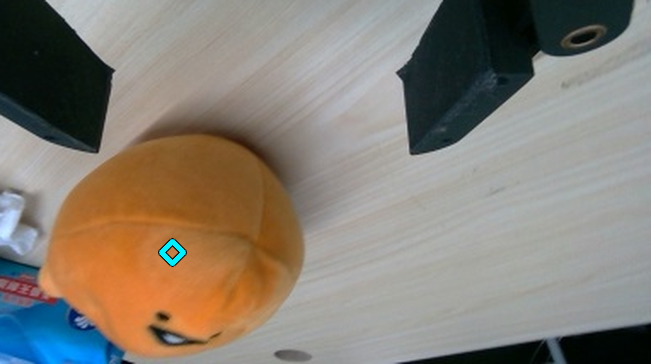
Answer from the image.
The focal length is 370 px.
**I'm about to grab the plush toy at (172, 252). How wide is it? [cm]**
I'd estimate 10.9 centimeters.

